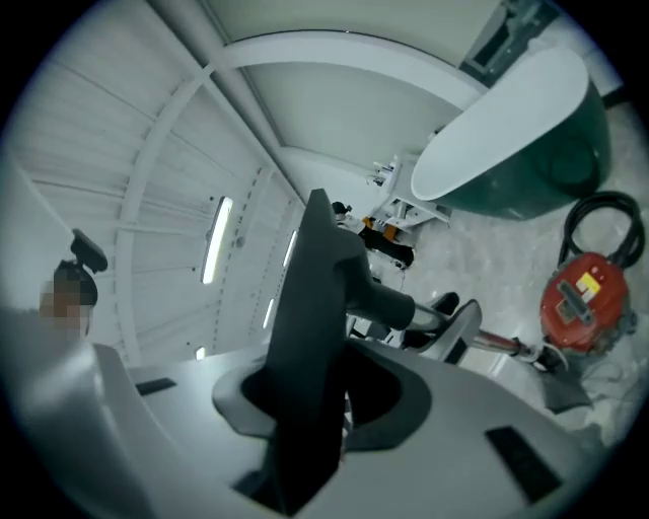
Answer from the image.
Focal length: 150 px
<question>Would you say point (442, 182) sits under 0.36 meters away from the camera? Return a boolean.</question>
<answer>False</answer>
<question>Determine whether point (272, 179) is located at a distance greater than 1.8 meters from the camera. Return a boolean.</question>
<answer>True</answer>
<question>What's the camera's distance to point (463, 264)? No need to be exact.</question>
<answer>Around 1.0 meters</answer>
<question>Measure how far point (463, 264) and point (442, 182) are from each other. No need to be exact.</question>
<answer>Around 0.7 meters</answer>
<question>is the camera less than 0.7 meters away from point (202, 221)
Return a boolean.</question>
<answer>False</answer>
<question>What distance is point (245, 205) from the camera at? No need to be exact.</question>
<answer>Around 2.5 meters</answer>
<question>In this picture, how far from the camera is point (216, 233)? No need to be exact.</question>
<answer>Around 1.7 meters</answer>
